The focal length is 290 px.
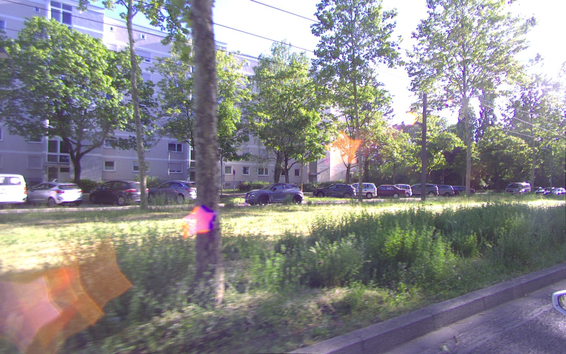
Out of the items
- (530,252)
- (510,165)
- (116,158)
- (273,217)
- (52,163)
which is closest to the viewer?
(530,252)

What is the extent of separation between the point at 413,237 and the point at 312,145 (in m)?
23.0

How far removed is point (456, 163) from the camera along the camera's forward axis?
4361cm

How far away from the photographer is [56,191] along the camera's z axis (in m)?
17.3

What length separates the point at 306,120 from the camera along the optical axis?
28092mm

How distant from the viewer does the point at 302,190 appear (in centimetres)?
2063

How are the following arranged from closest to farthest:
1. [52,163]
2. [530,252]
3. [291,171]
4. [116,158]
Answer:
[530,252] → [52,163] → [116,158] → [291,171]

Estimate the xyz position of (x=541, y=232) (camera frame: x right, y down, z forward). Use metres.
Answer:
(5.42, 1.08, 6.13)

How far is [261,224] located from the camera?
28.6 feet

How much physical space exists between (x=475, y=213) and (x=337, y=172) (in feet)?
160

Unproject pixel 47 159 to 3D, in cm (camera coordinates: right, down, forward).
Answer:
(-2548, -204, 3104)

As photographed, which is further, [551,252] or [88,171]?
[88,171]

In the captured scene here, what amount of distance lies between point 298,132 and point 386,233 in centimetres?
2391

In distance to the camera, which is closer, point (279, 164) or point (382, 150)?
point (279, 164)

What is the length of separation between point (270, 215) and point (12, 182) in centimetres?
1553

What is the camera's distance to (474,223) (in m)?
6.19

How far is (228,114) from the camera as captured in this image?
2399 cm

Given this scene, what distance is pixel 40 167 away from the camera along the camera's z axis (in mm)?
32128

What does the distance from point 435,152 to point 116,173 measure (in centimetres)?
5016

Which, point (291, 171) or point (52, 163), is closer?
point (52, 163)

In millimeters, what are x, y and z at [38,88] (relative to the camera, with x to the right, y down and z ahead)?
(-17798, -6280, 20928)

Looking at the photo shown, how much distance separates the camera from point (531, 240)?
5.69 m

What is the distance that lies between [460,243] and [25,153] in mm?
40970
